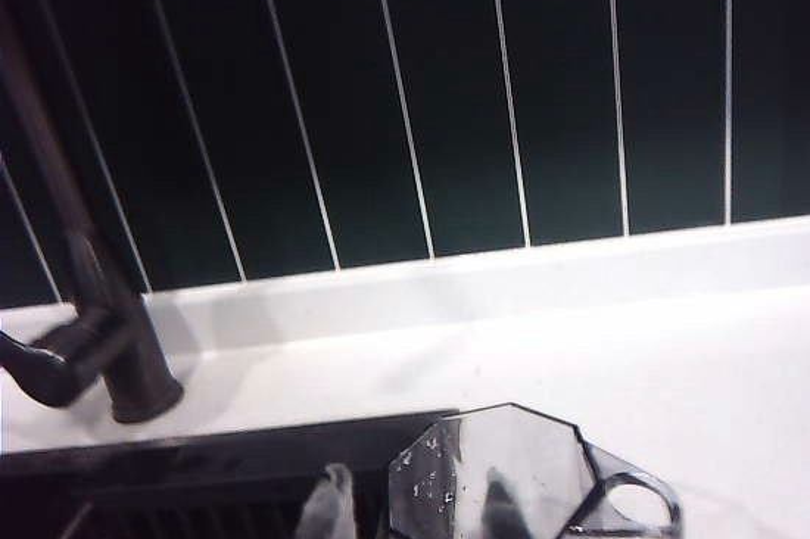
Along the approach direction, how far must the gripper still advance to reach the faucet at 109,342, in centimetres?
27 cm.

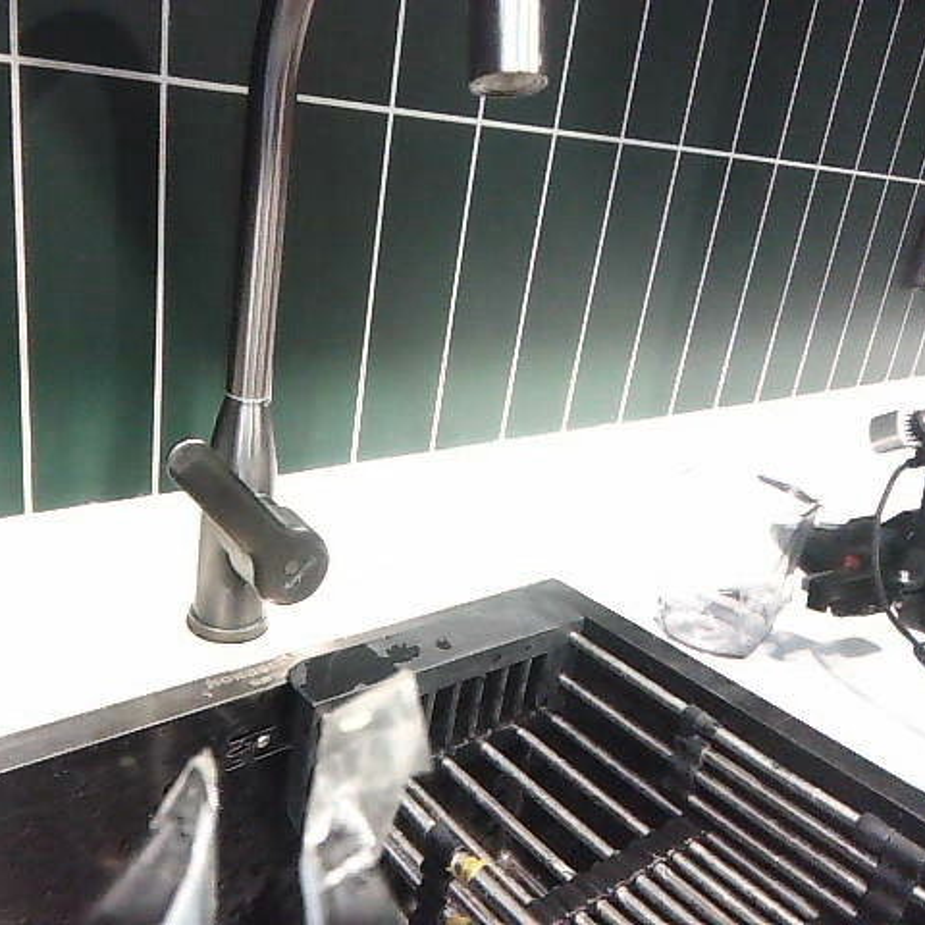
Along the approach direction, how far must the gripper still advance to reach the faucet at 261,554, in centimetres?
28 cm.

